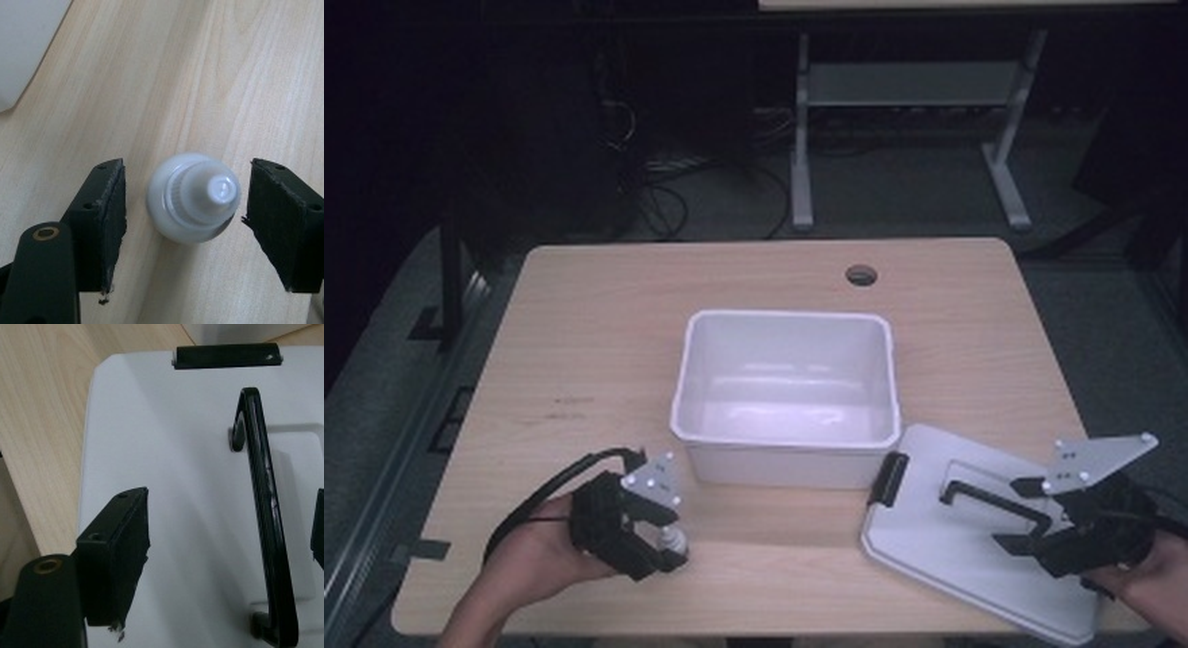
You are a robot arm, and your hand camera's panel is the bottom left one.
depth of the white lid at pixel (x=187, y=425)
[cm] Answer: The camera is 17.1 cm from the white lid at pixel (x=187, y=425).
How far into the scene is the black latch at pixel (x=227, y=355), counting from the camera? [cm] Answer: The depth is 18.8 cm.
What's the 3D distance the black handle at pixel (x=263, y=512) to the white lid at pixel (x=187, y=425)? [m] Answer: Roughly 0.082 m.
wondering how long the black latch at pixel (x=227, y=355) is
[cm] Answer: Roughly 6.8 cm.
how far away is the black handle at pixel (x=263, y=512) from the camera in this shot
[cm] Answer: It's 11.0 cm away.
